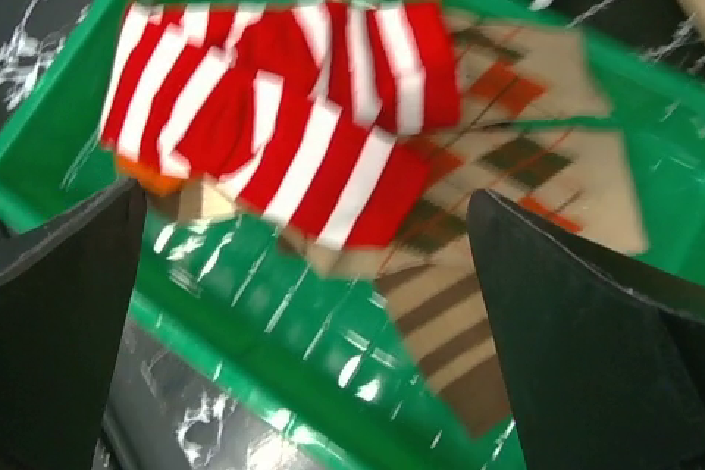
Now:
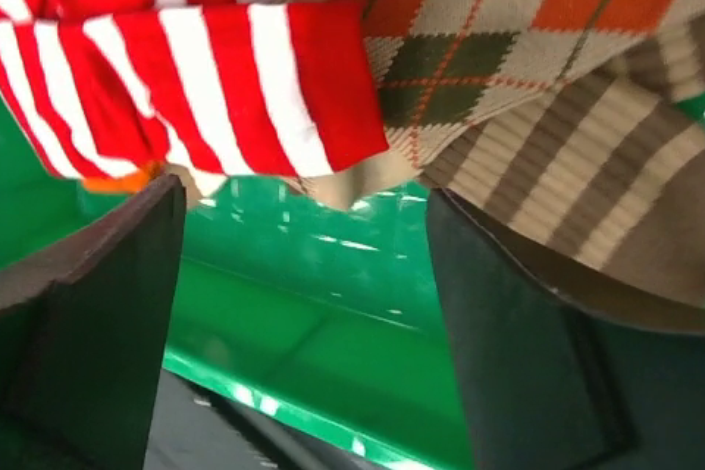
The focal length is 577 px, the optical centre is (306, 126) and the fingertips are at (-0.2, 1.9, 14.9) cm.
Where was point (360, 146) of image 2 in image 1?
[372, 239]
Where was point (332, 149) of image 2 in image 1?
[357, 232]
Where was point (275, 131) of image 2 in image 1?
[335, 204]
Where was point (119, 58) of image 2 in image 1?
[266, 108]
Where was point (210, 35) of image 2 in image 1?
[336, 130]
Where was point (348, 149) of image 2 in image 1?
[365, 238]
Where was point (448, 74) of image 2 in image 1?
[430, 228]
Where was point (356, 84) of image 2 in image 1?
[399, 205]
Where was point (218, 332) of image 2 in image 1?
[187, 314]
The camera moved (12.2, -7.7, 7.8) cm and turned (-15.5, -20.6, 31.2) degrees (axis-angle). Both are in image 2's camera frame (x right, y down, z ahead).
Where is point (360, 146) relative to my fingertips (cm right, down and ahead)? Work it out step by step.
Match in image 1: (372, 239)
Lens distortion: small
With the camera's turn undone = (372, 239) rotated by (15.5, 20.6, -31.2) degrees = (604, -26)
Shift in x = 604 - 360 = 244 px
Pixels from centre = 604 - 306 = 298 px
Depth = (focal length * move right - pixels from centre * move ahead) / shift = (577 * 12.2 - 298 * 7.8) / 244 = (7039.4 - 2324.4) / 244 = 4715 / 244 = 19.3 cm
Right of the camera = (x - centre x) * depth / focal length = (360 - 306) * 19.3 / 577 = 1.8 cm
Down from the camera = (y - centre y) * depth / focal length = (146 - 126) * 19.3 / 577 = 0.7 cm
Offset = (right, down, depth) - fingertips = (1.8, 0.7, 19.3) - (-0.2, 1.9, 14.9) = (2.0, -1.2, 4.4) cm
Between the fingers? no
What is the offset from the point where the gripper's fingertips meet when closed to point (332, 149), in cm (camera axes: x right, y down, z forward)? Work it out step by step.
Match in image 1: (357, 232)
Lens distortion: small
With the camera's turn undone = (357, 232) rotated by (15.5, 20.6, -31.2) degrees = (583, -23)
Shift in x = 583 - 332 = 251 px
Pixels from centre = 583 - 306 = 277 px
Depth = (focal length * move right - pixels from centre * move ahead) / shift = (577 * 12.2 - 277 * 7.8) / 251 = (7039.4 - 2160.6) / 251 = 4878.8 / 251 = 19.4 cm
Right of the camera = (x - centre x) * depth / focal length = (332 - 306) * 19.4 / 577 = 0.9 cm
Down from the camera = (y - centre y) * depth / focal length = (149 - 126) * 19.4 / 577 = 0.8 cm
Offset = (right, down, depth) - fingertips = (0.9, 0.8, 19.4) - (-0.2, 1.9, 14.9) = (1.1, -1.1, 4.5) cm
Between the fingers? no
